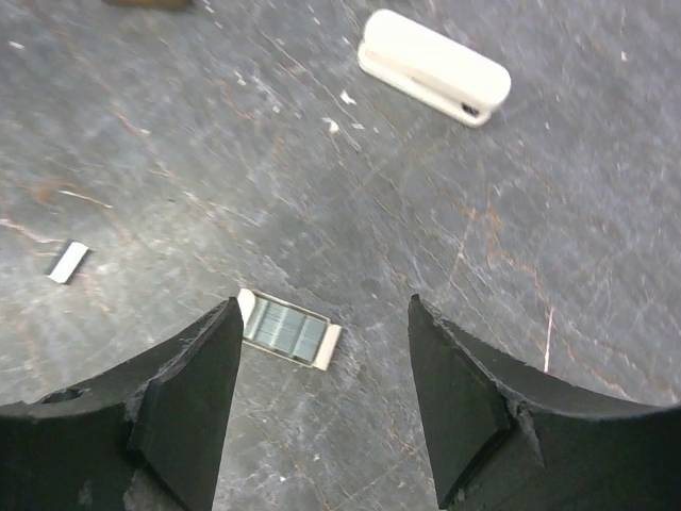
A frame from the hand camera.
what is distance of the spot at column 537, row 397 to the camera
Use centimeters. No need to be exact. around 7 cm
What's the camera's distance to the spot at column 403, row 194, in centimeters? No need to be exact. around 33 cm
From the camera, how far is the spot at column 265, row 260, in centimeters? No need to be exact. around 30 cm
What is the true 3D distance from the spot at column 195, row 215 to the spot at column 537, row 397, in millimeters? around 267 mm
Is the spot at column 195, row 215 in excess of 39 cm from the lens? no
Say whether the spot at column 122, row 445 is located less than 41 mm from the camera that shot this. no
